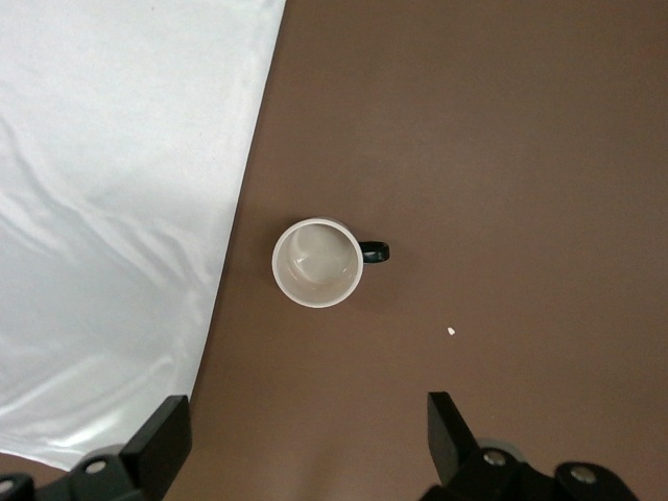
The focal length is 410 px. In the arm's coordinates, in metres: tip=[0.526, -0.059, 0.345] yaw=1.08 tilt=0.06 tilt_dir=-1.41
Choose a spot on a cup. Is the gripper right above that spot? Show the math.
Cup: pixel (318, 260)
Going straight down, the gripper lands at: (337, 258)
Gap right in the picture: about -0.024 m
Gap up in the picture: about -0.002 m
Picture right, in the arm's axes = (cos(yaw), sin(yaw)) = (cos(1.08), sin(1.08)) = (0.471, 0.882)
Picture up, in the arm's axes = (-sin(yaw), cos(yaw)) = (-0.882, 0.471)
Move = gap right * picture right + gap up * picture up = -0.024 * (0.471, 0.882) + (-0.002) * (-0.882, 0.471) = (-0.010, -0.022) m
New position = tip + move = (0.526, -0.059) + (-0.010, -0.022) = (0.516, -0.081) m
Length of the move = sqrt((-0.010)^2 + (-0.022)^2) = 0.024 m
Lined up (within 0.02 m)? 0.024 >= 0.02, so no
